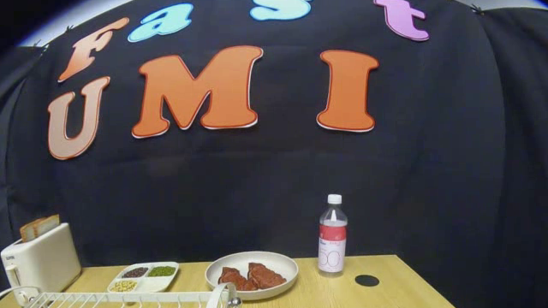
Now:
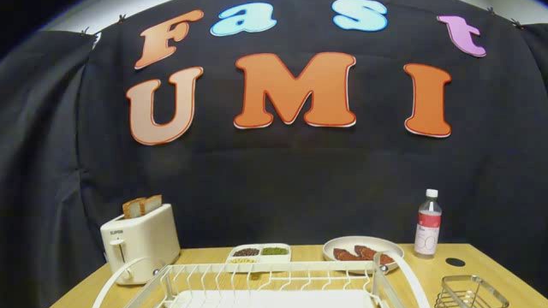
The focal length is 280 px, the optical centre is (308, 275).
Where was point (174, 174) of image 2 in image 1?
[83, 189]
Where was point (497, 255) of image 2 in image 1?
[426, 268]
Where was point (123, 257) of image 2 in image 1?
[18, 281]
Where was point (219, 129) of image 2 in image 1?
[121, 140]
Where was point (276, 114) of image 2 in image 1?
[172, 119]
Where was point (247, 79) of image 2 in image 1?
[147, 84]
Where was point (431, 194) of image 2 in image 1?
[334, 201]
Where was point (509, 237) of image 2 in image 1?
[449, 245]
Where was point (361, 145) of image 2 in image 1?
[267, 147]
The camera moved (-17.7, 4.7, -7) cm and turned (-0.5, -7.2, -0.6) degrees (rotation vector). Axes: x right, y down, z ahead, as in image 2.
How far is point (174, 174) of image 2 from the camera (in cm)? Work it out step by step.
In image 1: (83, 189)
Lens distortion: too large to triangulate
Depth ≈ 73.5 cm
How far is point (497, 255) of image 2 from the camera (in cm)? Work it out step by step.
In image 1: (426, 268)
Lens distortion: too large to triangulate
Depth ≈ 82.8 cm
